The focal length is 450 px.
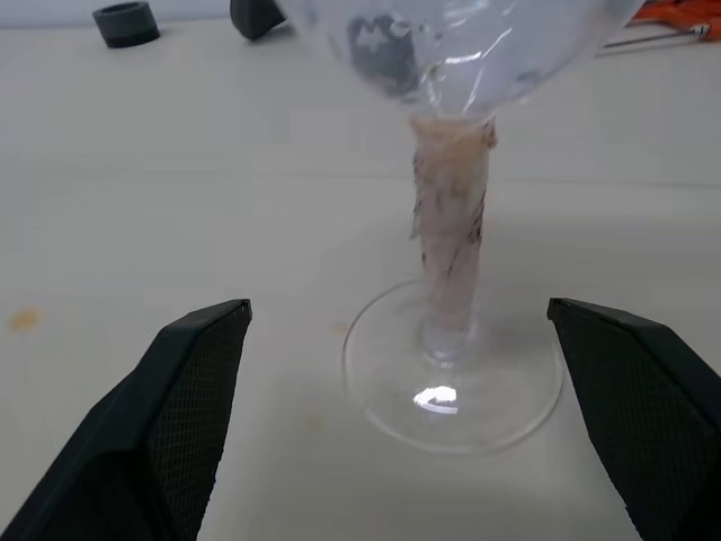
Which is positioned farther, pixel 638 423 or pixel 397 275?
pixel 397 275

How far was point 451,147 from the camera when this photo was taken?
93 millimetres

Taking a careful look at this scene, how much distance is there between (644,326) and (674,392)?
15 millimetres

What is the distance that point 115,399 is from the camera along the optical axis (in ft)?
0.203

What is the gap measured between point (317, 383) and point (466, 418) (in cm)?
4.8

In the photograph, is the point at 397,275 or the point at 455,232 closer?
the point at 455,232

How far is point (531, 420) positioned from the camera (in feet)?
0.421

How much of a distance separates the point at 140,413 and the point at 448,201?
0.075m

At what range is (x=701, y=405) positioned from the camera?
60 millimetres

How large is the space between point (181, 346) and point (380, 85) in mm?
61

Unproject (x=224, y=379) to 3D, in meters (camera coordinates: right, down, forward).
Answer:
(-0.024, 0.020, 0.083)

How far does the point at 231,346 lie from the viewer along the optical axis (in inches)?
3.48

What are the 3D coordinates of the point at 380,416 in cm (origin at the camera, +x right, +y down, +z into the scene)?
(0.8, 4.4, 13.5)

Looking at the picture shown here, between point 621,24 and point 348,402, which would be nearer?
point 621,24

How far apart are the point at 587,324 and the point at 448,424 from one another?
0.191 ft

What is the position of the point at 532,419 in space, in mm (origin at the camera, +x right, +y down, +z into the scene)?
(52, 43, 129)

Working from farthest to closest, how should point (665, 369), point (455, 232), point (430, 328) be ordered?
point (430, 328) → point (455, 232) → point (665, 369)

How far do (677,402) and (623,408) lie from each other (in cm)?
1.2

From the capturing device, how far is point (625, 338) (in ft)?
0.244

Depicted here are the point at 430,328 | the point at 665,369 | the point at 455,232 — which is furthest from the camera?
the point at 430,328

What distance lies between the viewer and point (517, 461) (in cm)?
12.0

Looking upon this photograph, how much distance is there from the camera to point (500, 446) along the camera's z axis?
0.124m

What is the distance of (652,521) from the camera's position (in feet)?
0.221
